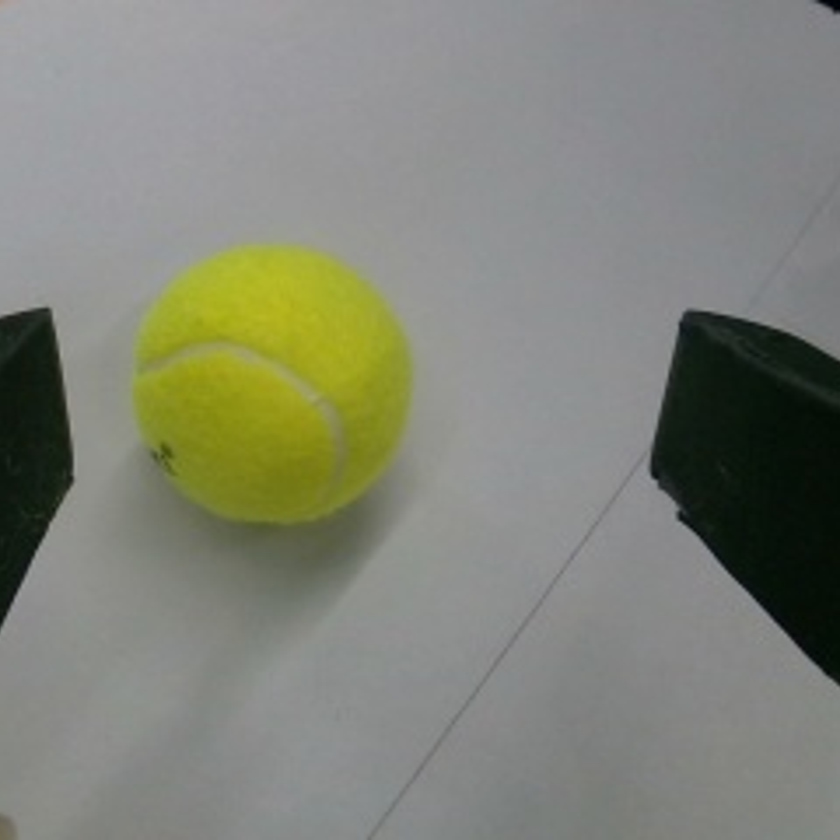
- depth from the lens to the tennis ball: 154 mm
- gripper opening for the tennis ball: 62 mm
